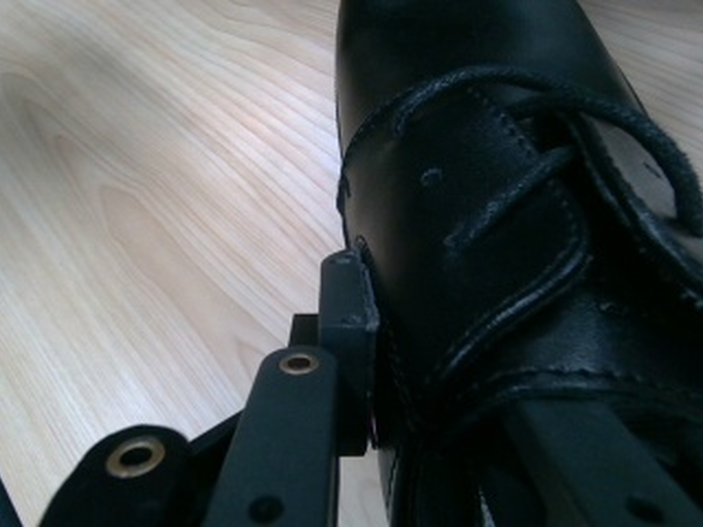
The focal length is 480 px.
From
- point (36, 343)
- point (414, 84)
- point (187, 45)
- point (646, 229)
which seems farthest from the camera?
point (187, 45)

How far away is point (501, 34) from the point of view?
0.111 metres

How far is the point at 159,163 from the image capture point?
0.822ft

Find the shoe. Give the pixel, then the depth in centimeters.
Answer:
(499,165), 8.5 centimeters

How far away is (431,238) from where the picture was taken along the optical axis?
8.4cm

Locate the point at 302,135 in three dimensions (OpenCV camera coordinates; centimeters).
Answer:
(-2.3, -6.1, 22.7)

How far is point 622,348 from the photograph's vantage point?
0.218 ft

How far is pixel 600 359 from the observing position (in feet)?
0.215

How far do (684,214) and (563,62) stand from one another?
44mm

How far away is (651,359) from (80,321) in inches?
9.65

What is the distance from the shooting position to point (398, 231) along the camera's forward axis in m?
0.090

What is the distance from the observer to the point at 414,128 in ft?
0.322

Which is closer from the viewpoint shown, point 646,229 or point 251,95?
point 646,229

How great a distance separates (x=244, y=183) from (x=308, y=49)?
77mm

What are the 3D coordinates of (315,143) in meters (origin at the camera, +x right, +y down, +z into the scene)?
(-0.017, -0.056, 0.223)

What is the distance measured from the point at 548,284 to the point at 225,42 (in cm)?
24.9

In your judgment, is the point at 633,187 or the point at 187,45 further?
the point at 187,45

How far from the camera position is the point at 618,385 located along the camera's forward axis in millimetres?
63
